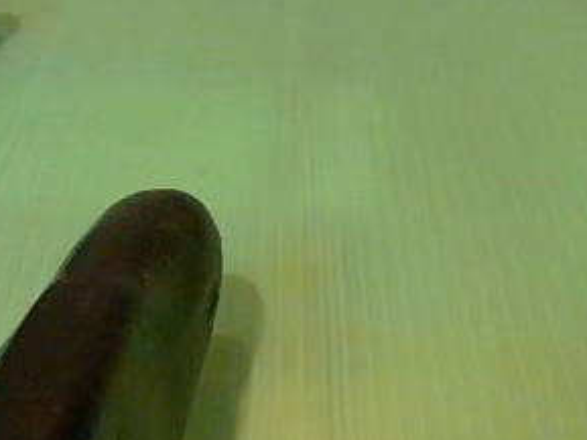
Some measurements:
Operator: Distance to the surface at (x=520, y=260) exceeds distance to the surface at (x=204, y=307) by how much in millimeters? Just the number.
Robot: 25
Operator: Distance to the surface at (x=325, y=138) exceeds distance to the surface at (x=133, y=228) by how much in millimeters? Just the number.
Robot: 62
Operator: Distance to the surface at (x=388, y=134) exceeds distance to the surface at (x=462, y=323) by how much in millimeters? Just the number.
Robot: 35
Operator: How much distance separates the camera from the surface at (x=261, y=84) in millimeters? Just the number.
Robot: 168
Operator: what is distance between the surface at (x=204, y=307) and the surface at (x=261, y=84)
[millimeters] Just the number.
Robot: 82
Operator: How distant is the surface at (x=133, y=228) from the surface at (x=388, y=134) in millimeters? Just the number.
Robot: 71
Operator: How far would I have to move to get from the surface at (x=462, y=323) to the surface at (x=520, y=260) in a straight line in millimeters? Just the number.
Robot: 15
